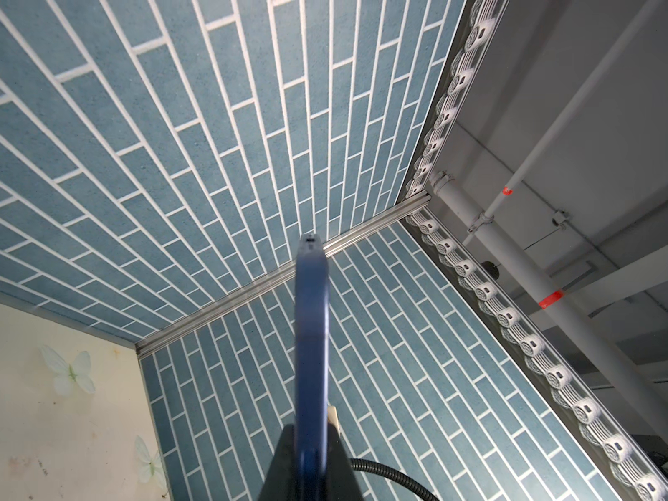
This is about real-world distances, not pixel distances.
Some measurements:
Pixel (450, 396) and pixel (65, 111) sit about 83.6 cm from each other.
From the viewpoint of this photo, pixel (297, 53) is 39.5 cm away.
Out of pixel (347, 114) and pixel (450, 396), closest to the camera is pixel (347, 114).
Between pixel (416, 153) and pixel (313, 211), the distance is 29.4 cm.
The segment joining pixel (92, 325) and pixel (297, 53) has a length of 63.0 cm.
